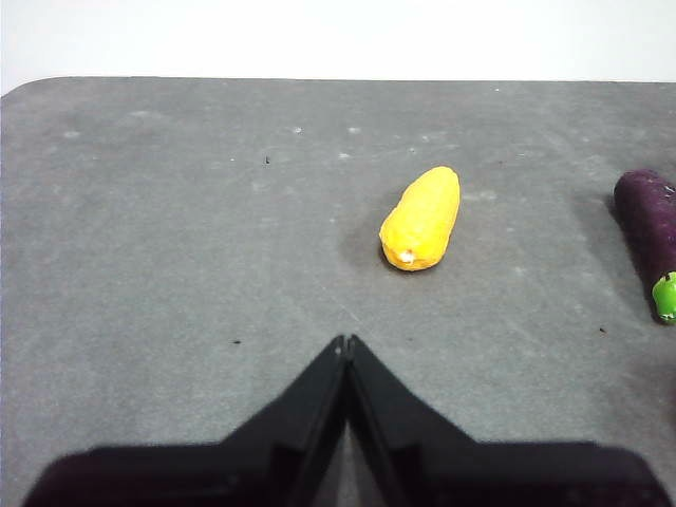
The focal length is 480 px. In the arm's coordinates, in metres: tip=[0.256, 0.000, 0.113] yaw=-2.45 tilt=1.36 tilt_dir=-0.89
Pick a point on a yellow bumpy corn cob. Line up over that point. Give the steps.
Yellow bumpy corn cob: at (421, 220)
Spot straight below the gripper: below the image
Error right in the image ≈ 0.054 m
Error up in the image ≈ 0.193 m
Image right, in the arm's axes = (cos(yaw), sin(yaw)) = (cos(-2.45), sin(-2.45)) = (-0.770, -0.638)
Image up, in the arm's axes = (-sin(yaw), cos(yaw)) = (0.638, -0.770)
Move = error right × image right + error up × image up = 0.054 × (-0.770, -0.638) + 0.193 × (0.638, -0.770) = (0.082, -0.183) m
Goal = tip + move = (0.256, 0.000) + (0.082, -0.183) = (0.338, -0.183) m
Length of the move = √(0.082² + (-0.183)²) = 0.201 m
Lined up before moving (within 0.02 m)? 0.201 ≥ 0.02, so no
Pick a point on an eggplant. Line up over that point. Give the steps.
Eggplant: at (651, 238)
Spot straight below the gripper: below the image
Error right in the image ≈ 0.218 m
Error up in the image ≈ 0.194 m
Image right, in the arm's axes = (cos(yaw), sin(yaw)) = (cos(-2.45), sin(-2.45)) = (-0.770, -0.638)
Image up, in the arm's axes = (-sin(yaw), cos(yaw)) = (0.638, -0.770)
Move = error right × image right + error up × image up = 0.218 × (-0.770, -0.638) + 0.194 × (0.638, -0.770) = (-0.044, -0.288) m
Goal = tip + move = (0.256, 0.000) + (-0.044, -0.288) = (0.212, -0.288) m
Length of the move = √((-0.044)² + (-0.288)²) = 0.291 m
Lined up before moving (within 0.02 m)? 0.291 ≥ 0.02, so no
